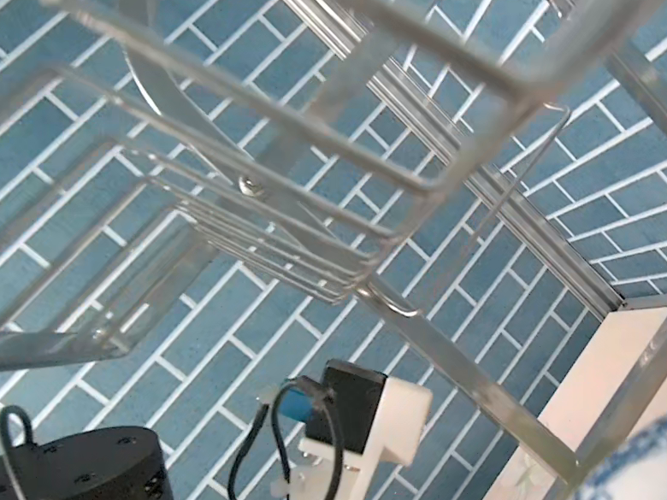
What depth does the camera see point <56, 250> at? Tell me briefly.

Along the camera's viewing axis, point <56, 250> is 27.3 in out.

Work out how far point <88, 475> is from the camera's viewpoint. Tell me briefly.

Point <88, 475> is at a depth of 7.9 in.

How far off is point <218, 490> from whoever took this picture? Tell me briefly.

In this image, the depth of point <218, 490> is roughly 26.4 in.

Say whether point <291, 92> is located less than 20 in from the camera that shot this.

no

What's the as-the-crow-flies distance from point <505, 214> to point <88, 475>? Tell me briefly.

The estimated distance from point <88, 475> to point <505, 214> is 24.3 in.

